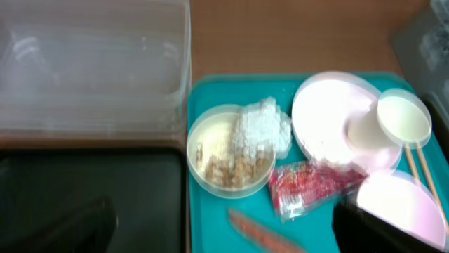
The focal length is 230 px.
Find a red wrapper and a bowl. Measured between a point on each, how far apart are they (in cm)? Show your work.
Red wrapper: at (306, 183), depth ≈ 31.8 cm
Bowl: at (215, 122), depth ≈ 34.5 cm
Difference across the image ≈ 15.3 cm
Depth difference = 34.5 − 31.8 = 2.7 cm
Total distance = √(difference across the image² + depth difference²) = √(15.3² + 2.7²) = 15.5 cm
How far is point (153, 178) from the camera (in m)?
0.322
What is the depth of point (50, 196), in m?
0.300
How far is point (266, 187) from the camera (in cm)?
33.4
